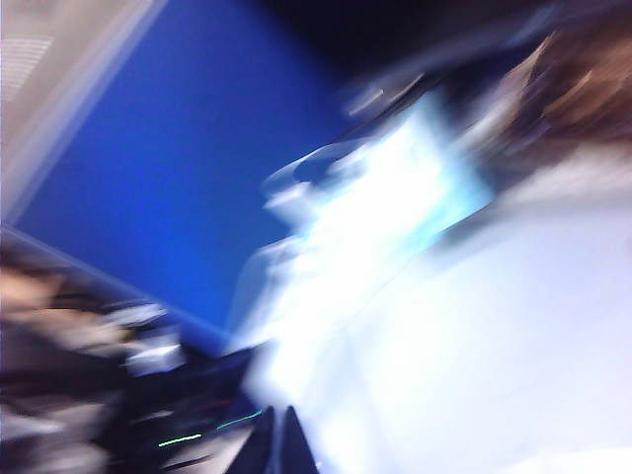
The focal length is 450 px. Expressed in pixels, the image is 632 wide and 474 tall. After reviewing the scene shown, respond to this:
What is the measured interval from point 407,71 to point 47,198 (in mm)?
552

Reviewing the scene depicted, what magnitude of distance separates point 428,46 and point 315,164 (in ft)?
1.140

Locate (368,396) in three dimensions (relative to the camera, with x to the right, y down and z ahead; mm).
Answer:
(59, 200, 560)

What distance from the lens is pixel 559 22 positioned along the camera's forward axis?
1.244 feet

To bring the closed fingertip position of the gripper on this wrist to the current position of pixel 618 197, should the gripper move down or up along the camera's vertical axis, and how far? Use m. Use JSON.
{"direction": "up", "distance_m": 0.074}

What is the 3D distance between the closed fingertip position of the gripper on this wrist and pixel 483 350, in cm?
41.9

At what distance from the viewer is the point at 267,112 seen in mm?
761

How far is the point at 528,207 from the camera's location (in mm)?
514

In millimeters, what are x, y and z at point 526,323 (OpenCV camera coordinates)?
(201, 86, 443)

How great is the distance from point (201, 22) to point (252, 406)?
0.581 m

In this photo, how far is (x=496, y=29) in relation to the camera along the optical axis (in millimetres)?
414

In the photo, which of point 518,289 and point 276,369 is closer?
point 518,289

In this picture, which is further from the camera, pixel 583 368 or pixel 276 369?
pixel 276 369

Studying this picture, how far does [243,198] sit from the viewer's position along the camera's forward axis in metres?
0.771

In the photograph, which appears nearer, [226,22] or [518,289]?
[518,289]

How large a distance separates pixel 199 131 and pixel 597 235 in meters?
0.579

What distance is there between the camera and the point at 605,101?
42.1 cm

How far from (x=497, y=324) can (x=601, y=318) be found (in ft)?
0.336

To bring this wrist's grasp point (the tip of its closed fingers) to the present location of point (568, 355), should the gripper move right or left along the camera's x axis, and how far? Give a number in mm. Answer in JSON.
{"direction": "right", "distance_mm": 224}

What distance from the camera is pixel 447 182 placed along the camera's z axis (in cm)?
51.0

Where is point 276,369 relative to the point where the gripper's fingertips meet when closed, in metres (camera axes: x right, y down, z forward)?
(-0.060, 0.169, 0.595)

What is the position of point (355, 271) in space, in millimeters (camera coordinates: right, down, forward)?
(56, 58, 734)

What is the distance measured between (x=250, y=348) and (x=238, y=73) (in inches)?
17.68

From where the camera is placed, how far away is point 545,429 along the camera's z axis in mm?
374

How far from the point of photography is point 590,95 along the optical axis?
43.8cm
